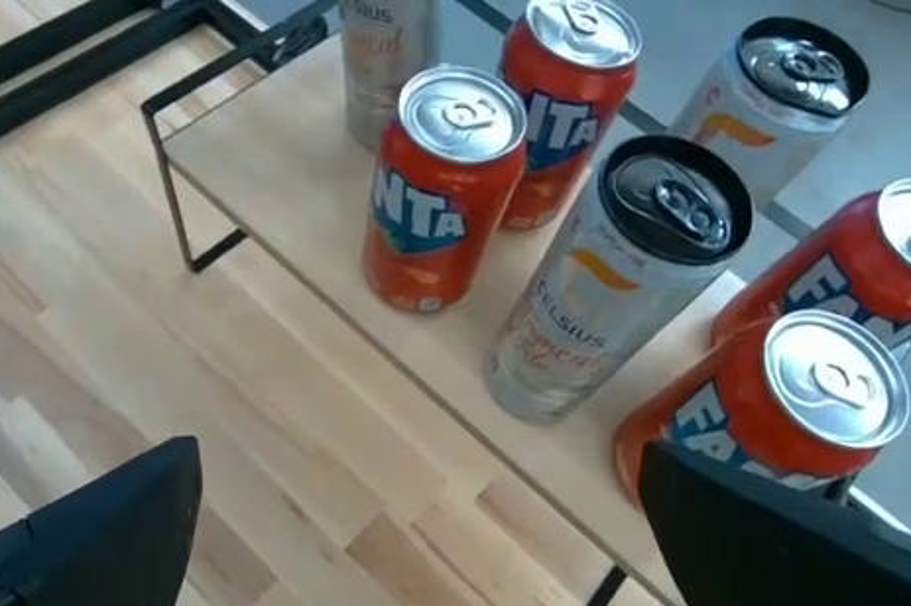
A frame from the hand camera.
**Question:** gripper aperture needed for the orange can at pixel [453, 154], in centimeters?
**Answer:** It's about 6.0 cm across.

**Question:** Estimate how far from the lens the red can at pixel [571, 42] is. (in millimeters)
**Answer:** Looks like 291 mm.

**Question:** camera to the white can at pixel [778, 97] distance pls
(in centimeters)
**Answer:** Its depth is about 24.3 cm.

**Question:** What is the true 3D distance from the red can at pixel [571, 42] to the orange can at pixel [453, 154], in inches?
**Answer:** Looks like 3.6 in.

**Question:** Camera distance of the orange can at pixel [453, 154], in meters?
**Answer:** About 0.258 m.

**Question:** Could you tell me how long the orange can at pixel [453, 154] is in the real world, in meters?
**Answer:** 0.125 m or so.

